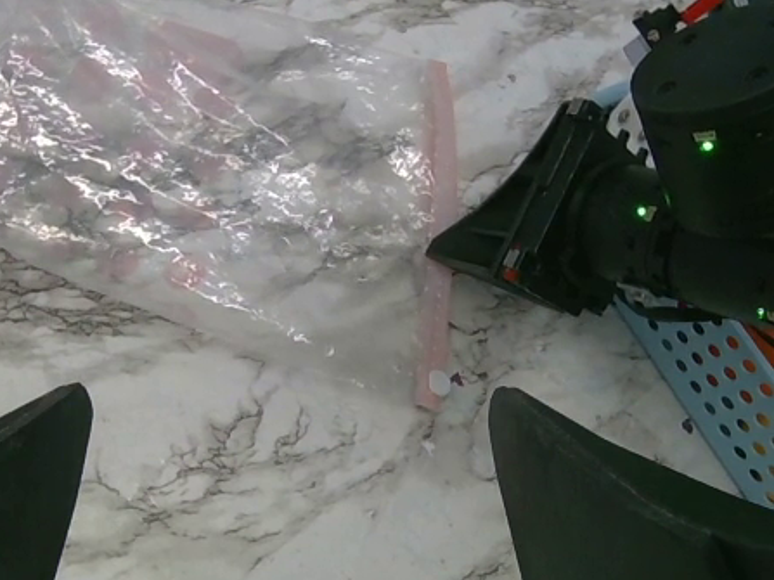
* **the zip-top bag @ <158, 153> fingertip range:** 33 cm
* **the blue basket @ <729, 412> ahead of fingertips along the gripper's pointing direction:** 13 cm
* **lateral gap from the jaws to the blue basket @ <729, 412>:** 25 cm right
